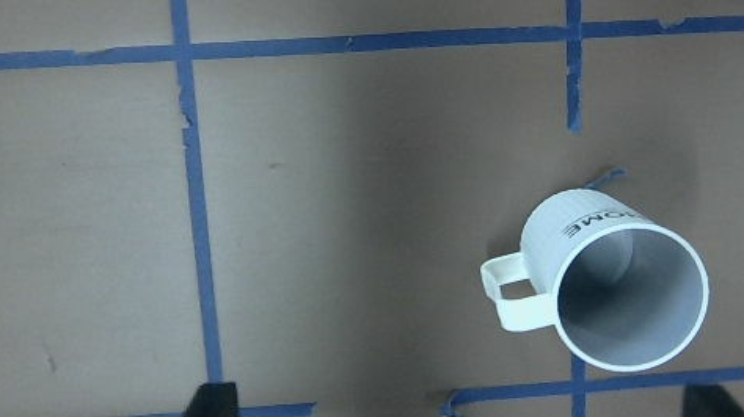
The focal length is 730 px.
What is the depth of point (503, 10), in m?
0.448
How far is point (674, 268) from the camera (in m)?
0.412
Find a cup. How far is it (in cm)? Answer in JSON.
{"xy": [619, 282], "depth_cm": 47.0}
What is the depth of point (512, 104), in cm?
45.8
